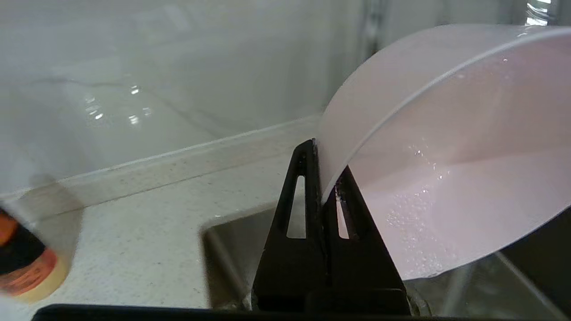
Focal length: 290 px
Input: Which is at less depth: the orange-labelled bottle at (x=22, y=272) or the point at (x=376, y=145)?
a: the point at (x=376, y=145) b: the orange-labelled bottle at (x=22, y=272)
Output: a
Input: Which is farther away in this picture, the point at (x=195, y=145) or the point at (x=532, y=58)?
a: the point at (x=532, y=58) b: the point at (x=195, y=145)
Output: b
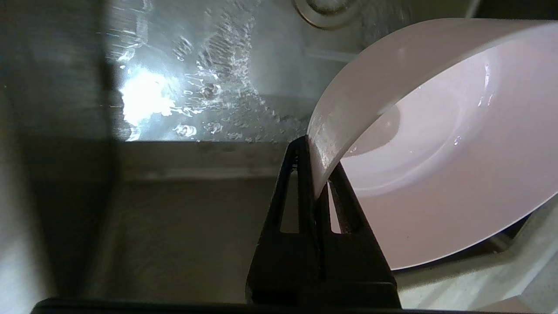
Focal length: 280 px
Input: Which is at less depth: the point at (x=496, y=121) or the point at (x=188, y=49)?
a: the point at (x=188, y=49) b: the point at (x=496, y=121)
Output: b
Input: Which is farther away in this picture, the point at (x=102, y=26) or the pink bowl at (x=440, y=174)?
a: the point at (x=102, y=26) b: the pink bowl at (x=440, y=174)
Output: a
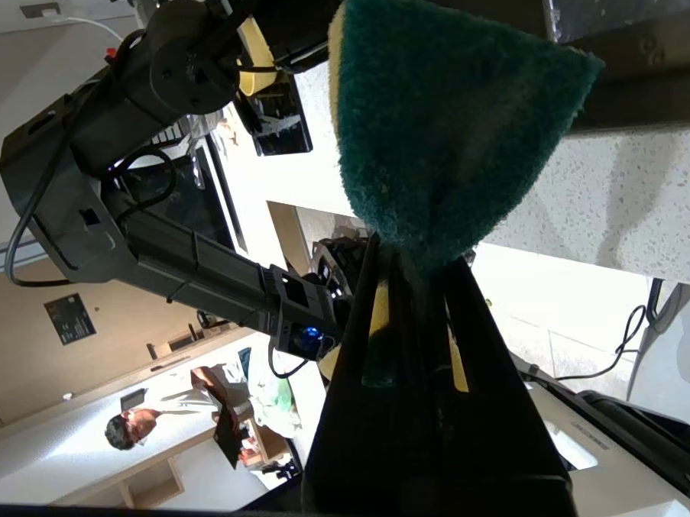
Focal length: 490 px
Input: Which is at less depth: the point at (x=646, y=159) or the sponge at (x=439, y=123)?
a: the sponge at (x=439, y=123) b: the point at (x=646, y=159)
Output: a
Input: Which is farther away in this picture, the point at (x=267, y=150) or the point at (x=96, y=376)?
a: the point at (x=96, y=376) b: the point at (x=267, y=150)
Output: a
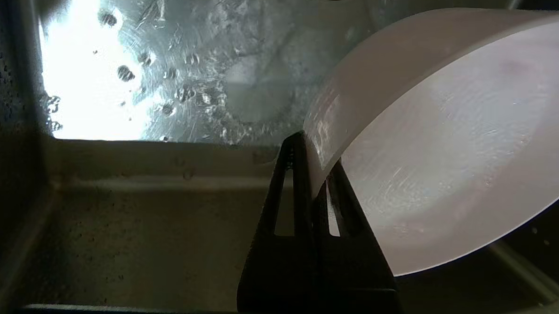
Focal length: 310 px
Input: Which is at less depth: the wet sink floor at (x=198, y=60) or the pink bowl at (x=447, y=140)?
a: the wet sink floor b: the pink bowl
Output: b
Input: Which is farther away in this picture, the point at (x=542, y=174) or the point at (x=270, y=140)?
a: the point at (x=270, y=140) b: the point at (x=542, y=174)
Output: a
